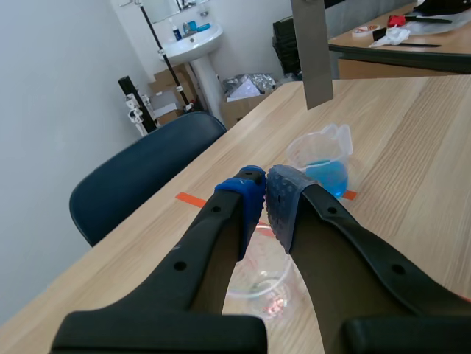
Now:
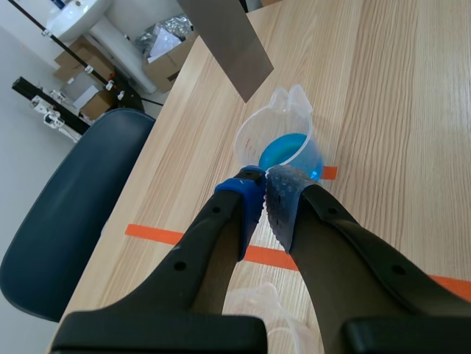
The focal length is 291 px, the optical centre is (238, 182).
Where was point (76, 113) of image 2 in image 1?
[153, 119]
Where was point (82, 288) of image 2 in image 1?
[126, 224]
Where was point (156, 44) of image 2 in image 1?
[238, 89]
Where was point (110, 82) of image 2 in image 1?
[190, 104]
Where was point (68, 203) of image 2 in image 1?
[139, 164]
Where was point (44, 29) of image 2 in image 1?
[161, 49]
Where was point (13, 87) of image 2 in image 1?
[119, 81]
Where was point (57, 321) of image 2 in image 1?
[92, 246]
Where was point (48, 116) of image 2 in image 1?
[133, 111]
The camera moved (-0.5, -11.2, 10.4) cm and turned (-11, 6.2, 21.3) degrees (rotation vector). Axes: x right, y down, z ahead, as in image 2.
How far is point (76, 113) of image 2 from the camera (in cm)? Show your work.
Same point in image 1: (153, 119)
Lens distortion: small
Corrected for the turn = (153, 119) rotated by (11, -6.2, -21.3) degrees = (83, 100)
Parallax in y = 100 - 113 = -13 px
Pixels from centre = 100 - 182 = -82 px
Depth = (focal length * move down - pixels from centre * move ahead) / parallax = (291 * (-11.2) - (-82) * 10.4) / (-13) = (-3259.2 - (-852.8)) / (-13) = -2406.4 / (-13) = 185.1 cm
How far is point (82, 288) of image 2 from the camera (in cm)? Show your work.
Same point in image 1: (126, 224)
Lens distortion: small
Corrected for the turn = (126, 224) rotated by (11, -6.2, -21.3) degrees = (105, 214)
Parallax in y = 214 - 288 = -74 px
Pixels from centre = 214 - 182 = 32 px
Depth = (focal length * move down - pixels from centre * move ahead) / parallax = (291 * (-11.2) - 32 * 10.4) / (-74) = (-3259.2 - 332.8) / (-74) = -3592 / (-74) = 48.5 cm
